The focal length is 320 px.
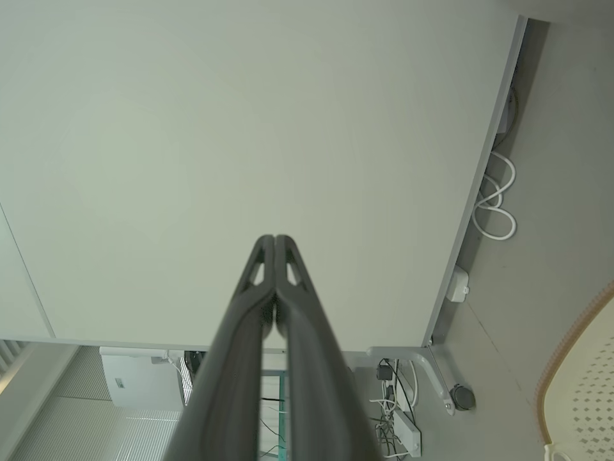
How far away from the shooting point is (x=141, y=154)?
66.5 cm

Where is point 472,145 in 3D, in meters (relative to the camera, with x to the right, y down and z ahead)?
(0.363, -0.186, 0.709)

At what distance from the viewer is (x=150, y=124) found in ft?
2.08

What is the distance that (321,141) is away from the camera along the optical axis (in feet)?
2.24

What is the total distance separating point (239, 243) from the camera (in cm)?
79.1

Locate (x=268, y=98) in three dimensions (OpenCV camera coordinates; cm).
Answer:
(-7.8, -27.1, 63.1)

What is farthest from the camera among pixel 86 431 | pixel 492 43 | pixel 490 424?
pixel 86 431

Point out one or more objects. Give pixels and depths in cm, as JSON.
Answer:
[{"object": "power strip", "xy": [405, 435], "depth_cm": 125.4}]

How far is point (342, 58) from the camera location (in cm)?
60.6

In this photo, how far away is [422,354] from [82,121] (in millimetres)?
1102

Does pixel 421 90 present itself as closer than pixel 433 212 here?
Yes

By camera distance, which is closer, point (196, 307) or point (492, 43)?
point (492, 43)

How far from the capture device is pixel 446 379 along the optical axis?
101.4cm

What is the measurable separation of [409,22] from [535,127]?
339mm

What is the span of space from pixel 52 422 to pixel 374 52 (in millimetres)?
3458

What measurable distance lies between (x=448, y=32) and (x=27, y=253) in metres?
1.12

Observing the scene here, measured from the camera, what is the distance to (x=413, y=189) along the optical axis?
751mm

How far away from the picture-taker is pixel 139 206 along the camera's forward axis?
2.374 ft
